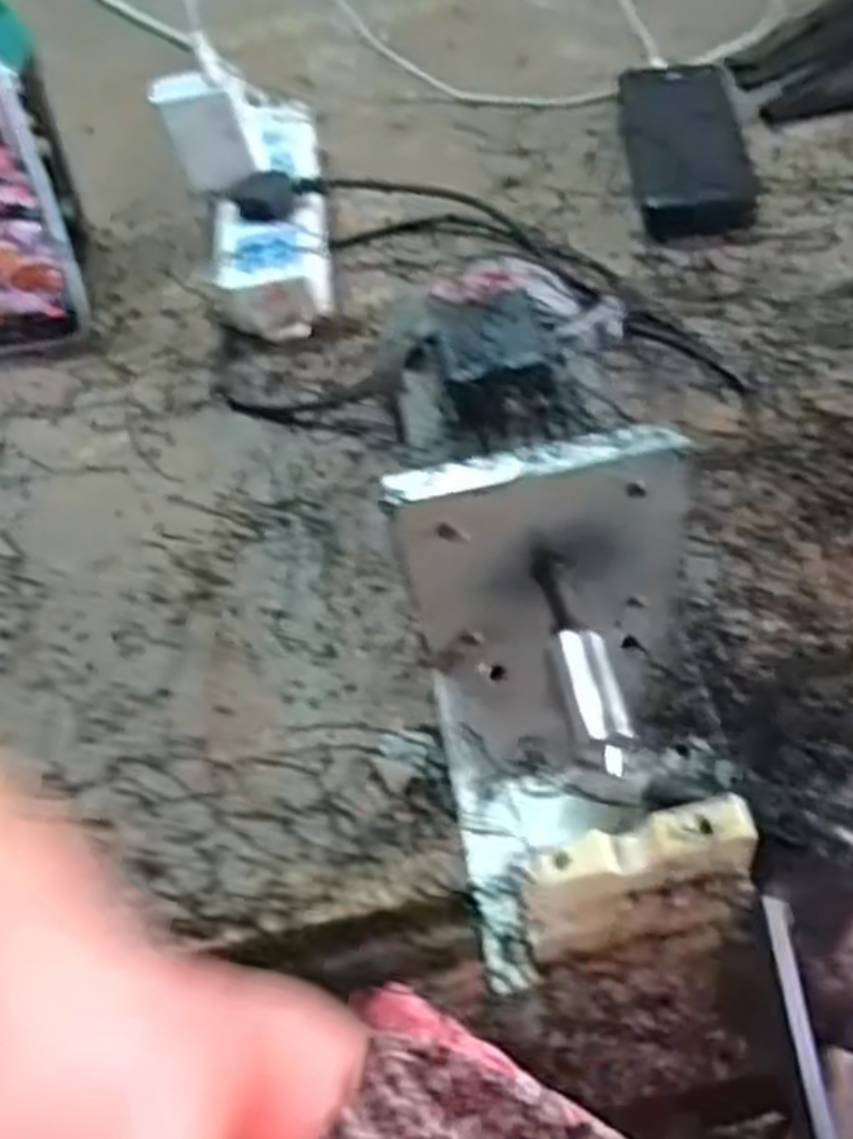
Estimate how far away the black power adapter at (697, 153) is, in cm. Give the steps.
Endpoints: (669, 65), (706, 235)
Real size ≈ 11.2 cm
Size in the image = sqrt((706 - 669)^2 + (235 - 65)^2) = 174 px
Focal length ≈ 1090 px
Distance = focal length * real size / size in the image = 1090 * 11.2 / 174 = 70.2 cm
